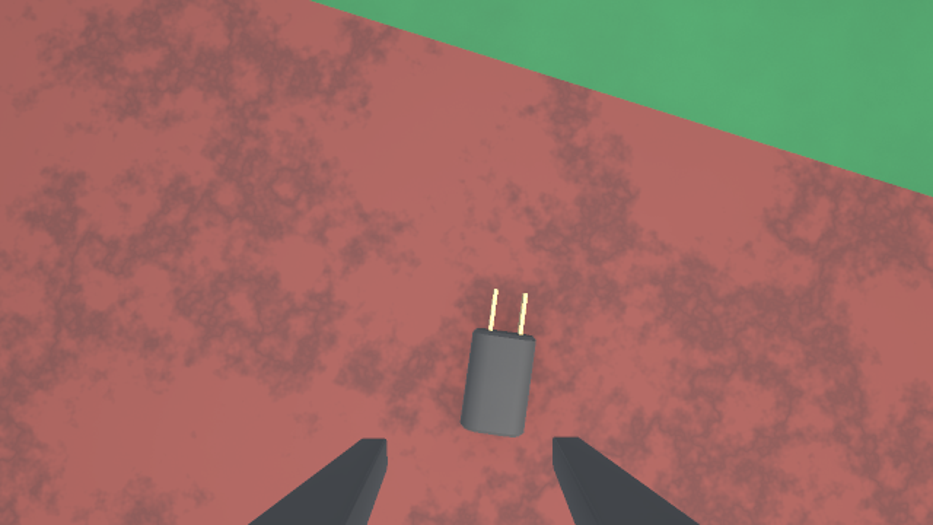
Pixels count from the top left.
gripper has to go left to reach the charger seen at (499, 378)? No
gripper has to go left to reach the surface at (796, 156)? No
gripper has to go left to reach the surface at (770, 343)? No
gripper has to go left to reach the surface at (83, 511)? Yes
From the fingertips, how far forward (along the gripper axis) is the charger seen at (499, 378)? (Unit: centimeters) It's 4.7 centimeters.
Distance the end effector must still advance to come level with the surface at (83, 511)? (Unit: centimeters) Approximately 5.8 centimeters.
